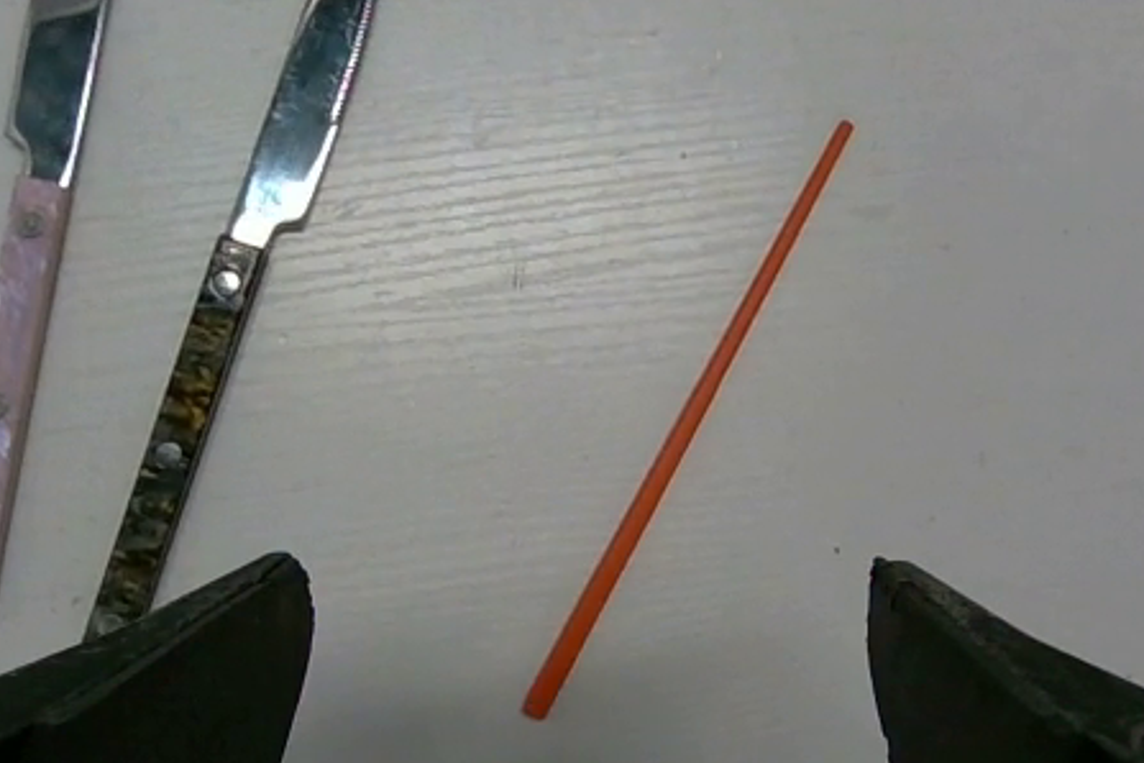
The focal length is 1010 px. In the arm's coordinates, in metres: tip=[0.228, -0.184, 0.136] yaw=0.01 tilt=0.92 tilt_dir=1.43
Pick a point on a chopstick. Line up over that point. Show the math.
Chopstick: at (564, 656)
Going straight down, the gripper lands at: (518, 537)
Gap right in the image ~ 0.013 m
Gap up in the image ~ -0.033 m
Image right, in the arm's axes = (cos(yaw), sin(yaw)) = (cos(0.01), sin(0.01)) = (1.000, 0.010)
Image up, in the arm's axes = (-sin(yaw), cos(yaw)) = (-0.010, 1.000)
Move = gap right * image right + gap up * image up = 0.013 * (1.000, 0.010) + (-0.033) * (-0.010, 1.000) = (0.013, -0.033) m
Target = tip + move = (0.228, -0.184) + (0.013, -0.033) = (0.241, -0.217) m
Distance to move = sqrt(0.013**2 + (-0.033)**2) = 0.035 m
Lined up to begin with (within 0.02 m)? 0.035 >= 0.02, so no
